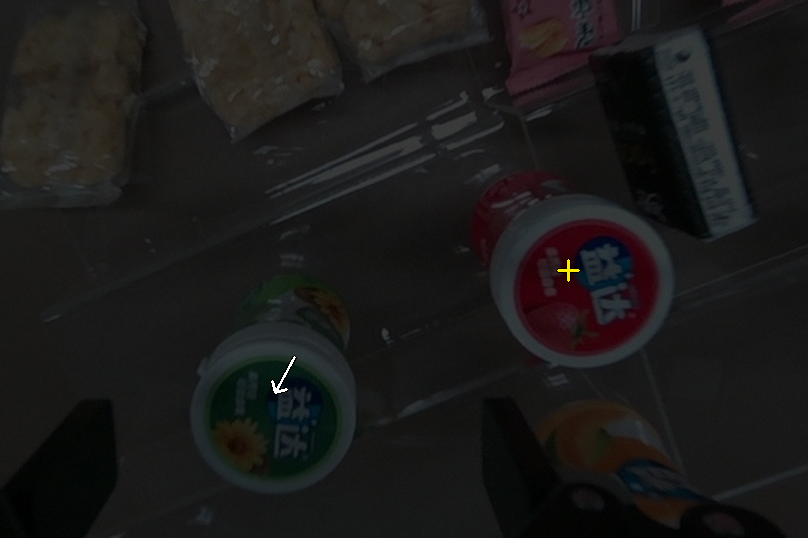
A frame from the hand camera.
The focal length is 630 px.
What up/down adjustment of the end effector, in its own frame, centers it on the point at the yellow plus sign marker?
Up: 2.2 cm.
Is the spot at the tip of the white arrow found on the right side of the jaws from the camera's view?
Nope.
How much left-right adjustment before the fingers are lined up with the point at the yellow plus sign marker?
Right: 8.0 cm.
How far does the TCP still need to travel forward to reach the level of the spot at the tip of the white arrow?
Approximately 4.7 cm.
